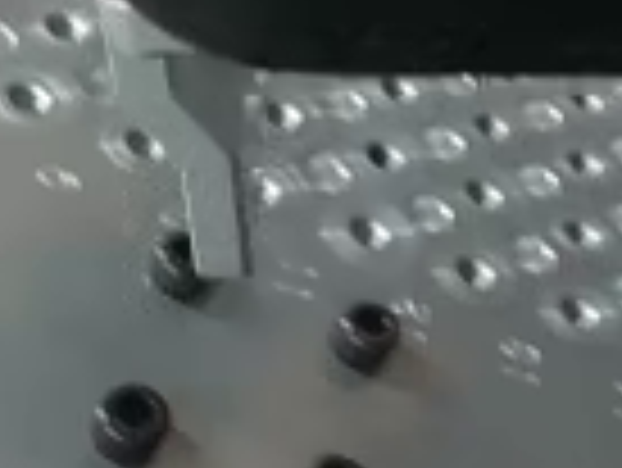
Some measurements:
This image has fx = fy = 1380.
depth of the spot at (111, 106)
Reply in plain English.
The z-distance from the camera to the spot at (111, 106) is 23.0 cm.
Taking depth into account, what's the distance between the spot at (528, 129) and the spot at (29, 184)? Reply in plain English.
The segment joining the spot at (528, 129) and the spot at (29, 184) has a length of 10.2 cm.
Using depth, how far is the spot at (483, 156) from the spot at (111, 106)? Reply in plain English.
The direct distance between the spot at (483, 156) and the spot at (111, 106) works out to 7.1 cm.
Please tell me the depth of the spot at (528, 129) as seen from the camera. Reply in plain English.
The distance from the camera to the spot at (528, 129) is 26.7 cm.
